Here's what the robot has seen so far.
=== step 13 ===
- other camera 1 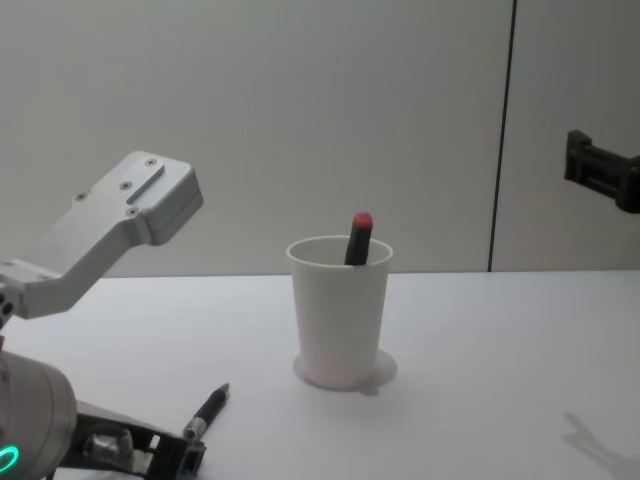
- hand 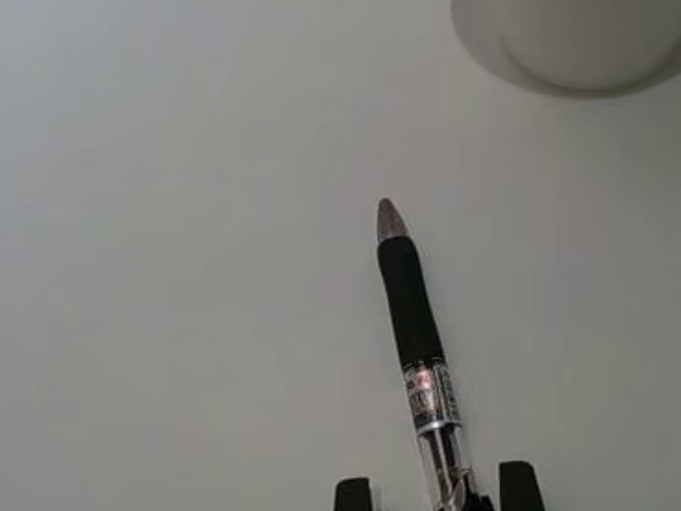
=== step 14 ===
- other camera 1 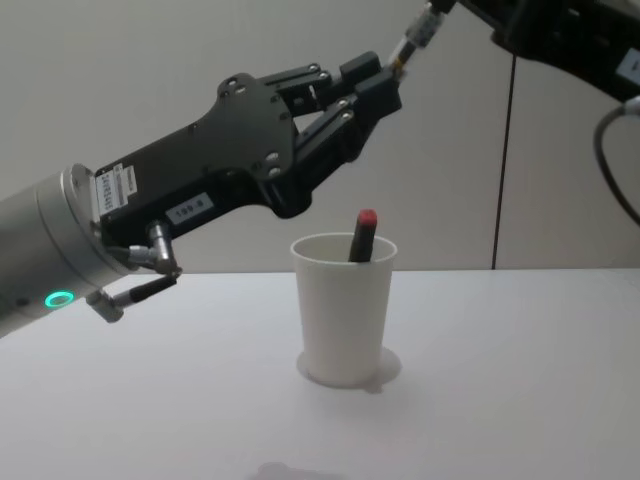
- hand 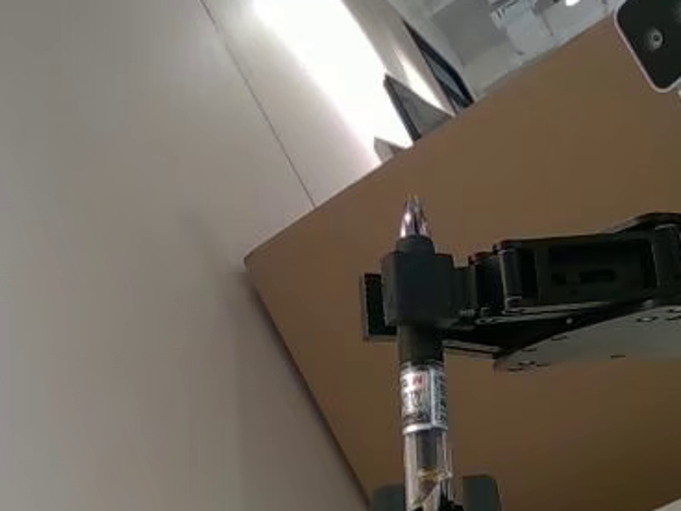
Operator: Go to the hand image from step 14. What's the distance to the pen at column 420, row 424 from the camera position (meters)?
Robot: The estimated depth of the pen at column 420, row 424 from the camera is 0.164 metres.
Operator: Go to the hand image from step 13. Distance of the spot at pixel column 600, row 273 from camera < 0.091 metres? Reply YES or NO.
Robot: NO
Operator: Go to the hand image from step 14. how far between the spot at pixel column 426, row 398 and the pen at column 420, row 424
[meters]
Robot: The distance from the spot at pixel column 426, row 398 to the pen at column 420, row 424 is 0.006 metres.
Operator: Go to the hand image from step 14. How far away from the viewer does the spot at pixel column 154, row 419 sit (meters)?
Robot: The depth of the spot at pixel column 154, row 419 is 0.768 metres.
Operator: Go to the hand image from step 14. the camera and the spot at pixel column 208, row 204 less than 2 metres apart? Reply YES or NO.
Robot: YES
